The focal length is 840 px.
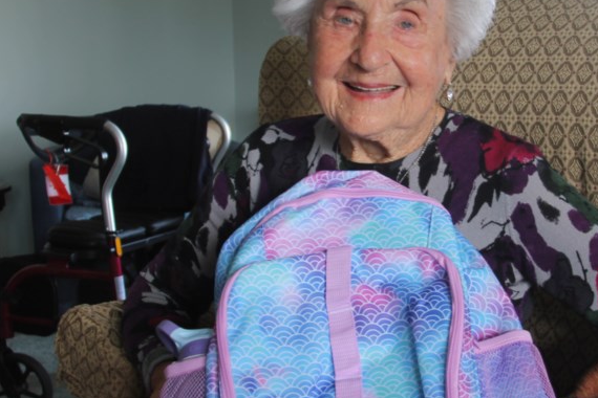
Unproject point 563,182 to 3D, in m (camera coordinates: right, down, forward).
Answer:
(0.35, -0.02, 1.08)

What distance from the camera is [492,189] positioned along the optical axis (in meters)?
1.10

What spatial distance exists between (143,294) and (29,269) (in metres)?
1.65

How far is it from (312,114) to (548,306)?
52cm

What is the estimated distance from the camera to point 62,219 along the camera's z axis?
3488mm

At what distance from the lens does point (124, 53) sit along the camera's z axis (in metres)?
4.44

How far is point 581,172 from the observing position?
4.13 ft

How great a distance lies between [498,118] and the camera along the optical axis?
52.3 inches

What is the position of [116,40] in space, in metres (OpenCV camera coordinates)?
(-0.92, -0.81, 4.41)

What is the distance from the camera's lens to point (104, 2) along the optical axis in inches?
170

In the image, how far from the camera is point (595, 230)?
3.41 feet

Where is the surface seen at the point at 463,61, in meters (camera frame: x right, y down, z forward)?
(0.25, -0.21, 1.29)

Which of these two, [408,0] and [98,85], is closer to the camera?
[408,0]

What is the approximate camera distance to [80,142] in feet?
7.84

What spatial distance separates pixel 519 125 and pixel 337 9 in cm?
37

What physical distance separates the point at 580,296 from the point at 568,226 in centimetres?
9

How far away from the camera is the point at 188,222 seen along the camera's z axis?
1.23 m

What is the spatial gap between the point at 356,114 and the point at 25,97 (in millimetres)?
3273

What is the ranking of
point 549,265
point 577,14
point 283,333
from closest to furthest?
1. point 283,333
2. point 549,265
3. point 577,14

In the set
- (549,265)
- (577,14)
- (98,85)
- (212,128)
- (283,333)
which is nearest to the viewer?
(283,333)

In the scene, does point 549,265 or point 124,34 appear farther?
point 124,34

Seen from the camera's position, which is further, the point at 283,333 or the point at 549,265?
the point at 549,265

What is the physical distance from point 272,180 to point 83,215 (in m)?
2.41
